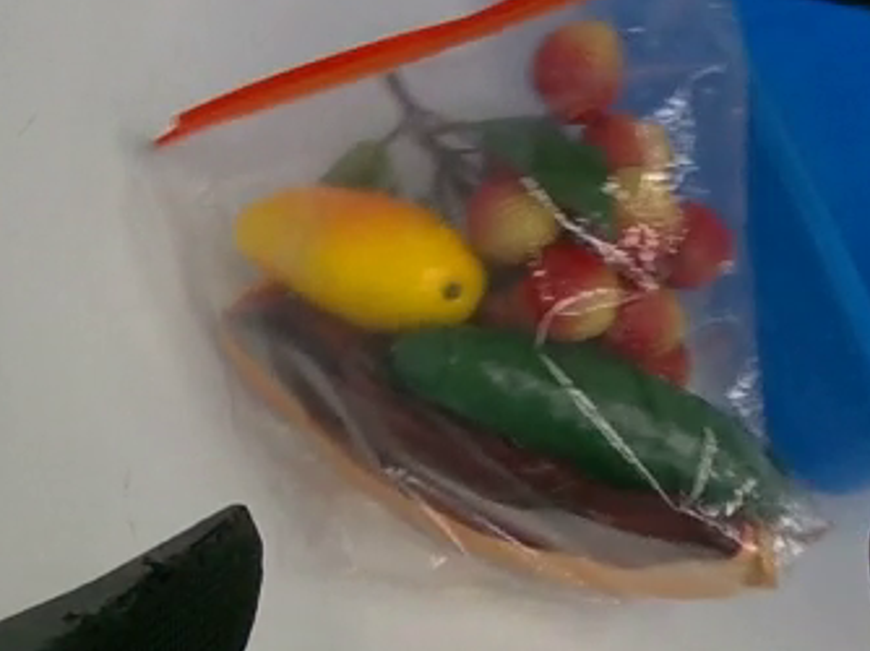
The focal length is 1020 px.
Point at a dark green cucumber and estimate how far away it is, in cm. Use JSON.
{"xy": [576, 407], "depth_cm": 36.7}
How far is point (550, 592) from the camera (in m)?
0.453
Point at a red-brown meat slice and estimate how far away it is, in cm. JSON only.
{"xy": [488, 488], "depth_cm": 38.4}
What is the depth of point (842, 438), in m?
0.463
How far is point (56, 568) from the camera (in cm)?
38.2
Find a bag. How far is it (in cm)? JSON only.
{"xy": [514, 345], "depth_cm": 37.2}
